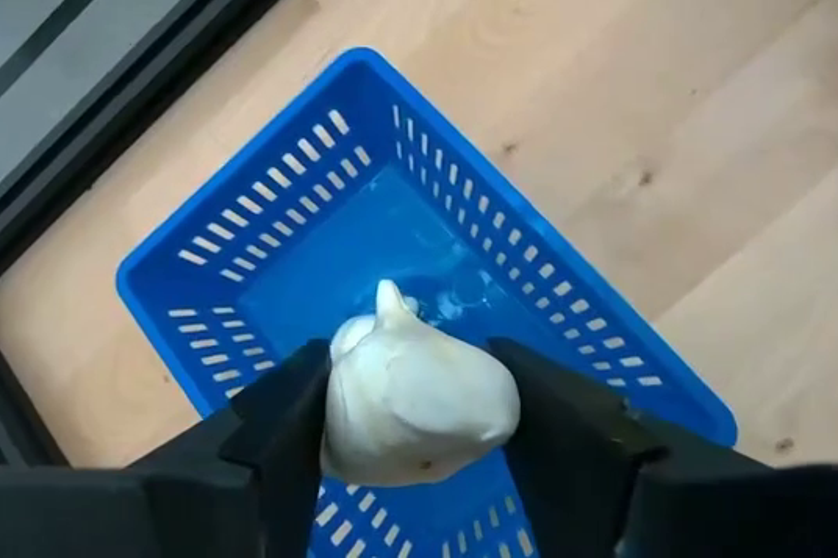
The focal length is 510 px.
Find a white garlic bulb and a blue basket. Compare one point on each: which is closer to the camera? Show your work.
White garlic bulb: pixel (411, 394), depth ≈ 8.1 cm
Blue basket: pixel (325, 230), depth ≈ 21.0 cm
Comparison: 8.1 < 21.0
Answer: white garlic bulb
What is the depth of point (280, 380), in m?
0.083
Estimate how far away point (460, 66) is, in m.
0.207
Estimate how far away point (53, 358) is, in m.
0.235
